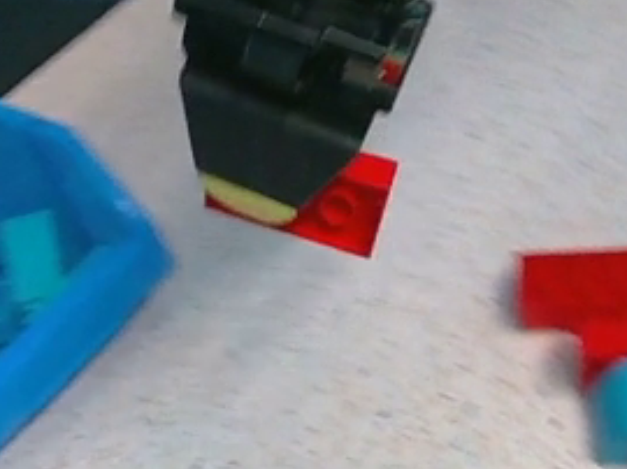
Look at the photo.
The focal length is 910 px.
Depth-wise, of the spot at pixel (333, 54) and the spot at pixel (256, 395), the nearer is the spot at pixel (333, 54).
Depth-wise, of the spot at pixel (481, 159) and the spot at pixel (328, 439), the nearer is the spot at pixel (328, 439).
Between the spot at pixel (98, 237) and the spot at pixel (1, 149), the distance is 8.3 centimetres.
